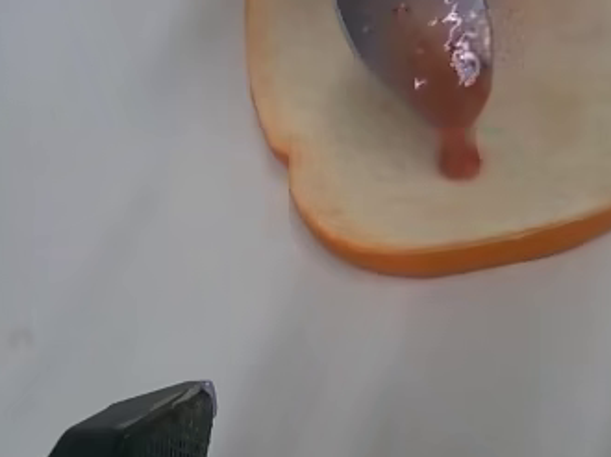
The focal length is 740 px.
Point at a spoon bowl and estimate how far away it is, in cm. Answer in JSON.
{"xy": [411, 2], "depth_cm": 14.3}
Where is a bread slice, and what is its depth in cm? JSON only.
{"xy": [554, 113], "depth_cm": 16.5}
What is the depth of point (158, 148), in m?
0.183
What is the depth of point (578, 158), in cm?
16.0
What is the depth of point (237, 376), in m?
0.157
